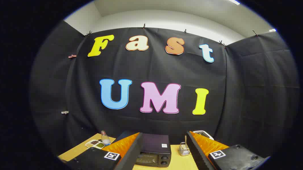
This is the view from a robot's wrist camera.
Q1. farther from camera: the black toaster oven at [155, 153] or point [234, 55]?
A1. point [234, 55]

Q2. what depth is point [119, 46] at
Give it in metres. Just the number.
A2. 0.868

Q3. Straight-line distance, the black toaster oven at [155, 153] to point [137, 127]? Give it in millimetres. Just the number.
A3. 473

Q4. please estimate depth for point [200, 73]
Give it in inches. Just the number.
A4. 33.6

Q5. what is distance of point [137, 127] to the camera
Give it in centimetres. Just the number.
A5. 78.2

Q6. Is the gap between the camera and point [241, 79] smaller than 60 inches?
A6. Yes

